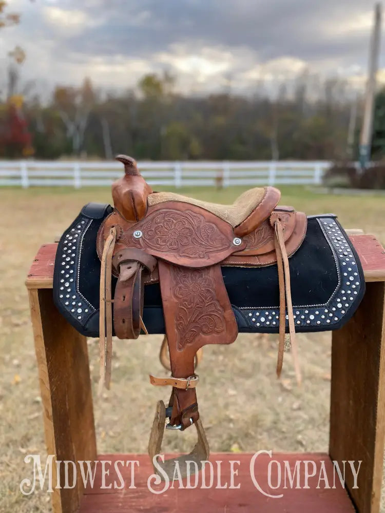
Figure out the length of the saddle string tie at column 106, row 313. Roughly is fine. The estimated length of the saddle string tie at column 106, row 313 is 31 cm.
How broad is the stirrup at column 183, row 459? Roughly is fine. The breadth of the stirrup at column 183, row 459 is about 13 cm.
